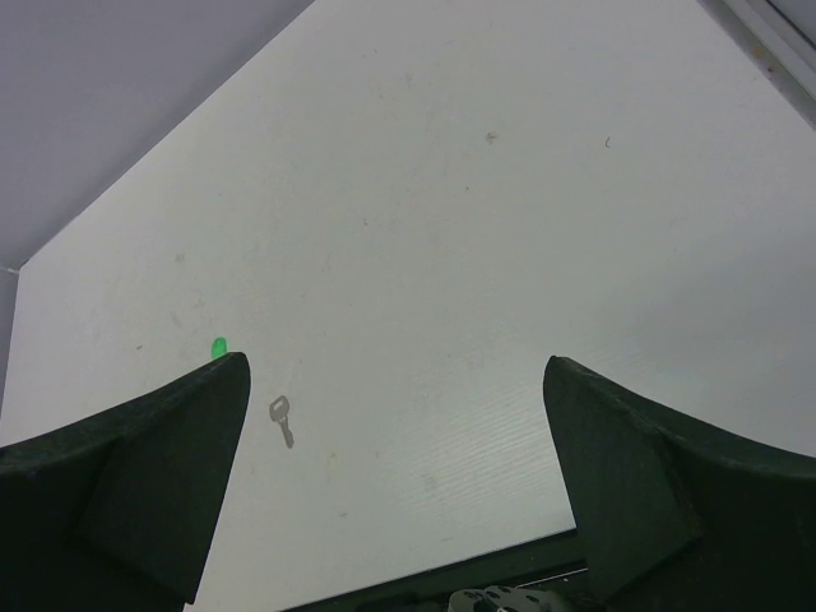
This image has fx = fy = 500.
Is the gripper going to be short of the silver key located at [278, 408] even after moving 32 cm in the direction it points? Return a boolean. False
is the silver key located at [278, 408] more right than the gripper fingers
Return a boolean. False
